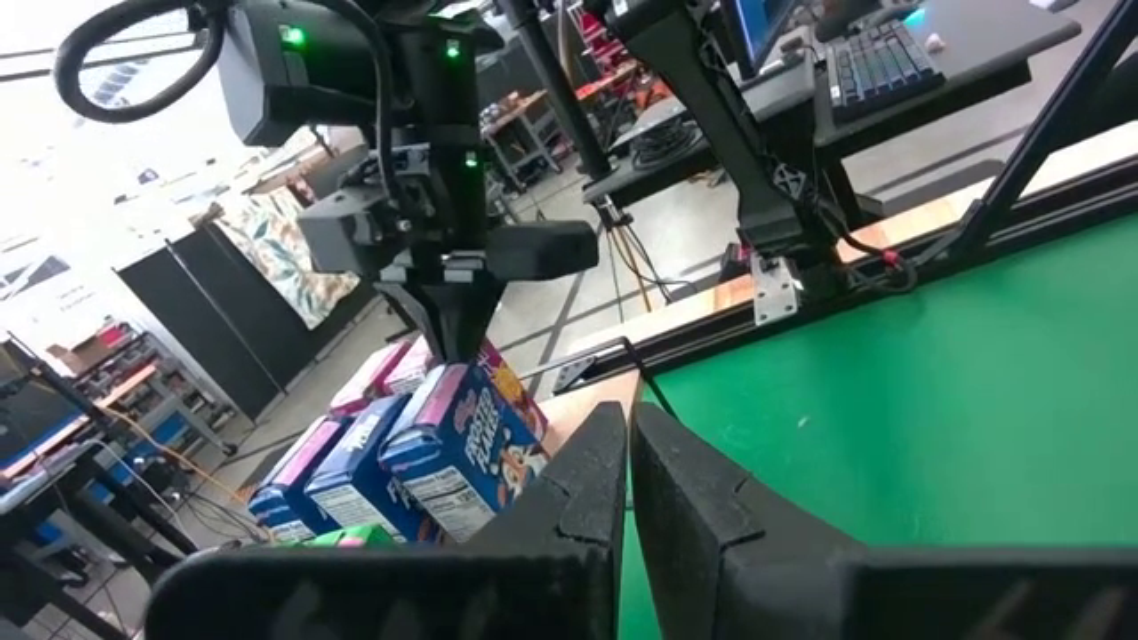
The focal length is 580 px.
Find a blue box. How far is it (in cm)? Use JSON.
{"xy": [464, 456], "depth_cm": 31.1}
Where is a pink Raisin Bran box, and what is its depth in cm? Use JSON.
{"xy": [368, 384], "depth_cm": 42.6}
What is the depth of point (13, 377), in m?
2.454
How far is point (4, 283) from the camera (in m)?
3.962
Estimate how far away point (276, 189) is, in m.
5.518
